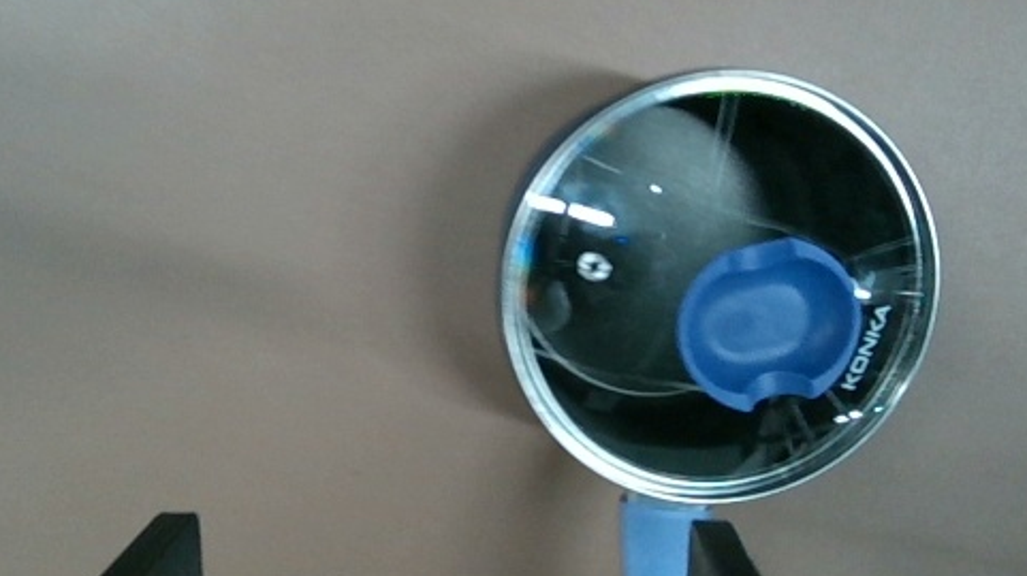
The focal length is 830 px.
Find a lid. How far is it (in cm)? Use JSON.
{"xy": [720, 265], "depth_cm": 26.7}
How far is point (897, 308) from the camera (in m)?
0.33
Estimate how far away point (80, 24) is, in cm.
37.1
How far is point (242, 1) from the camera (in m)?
0.37
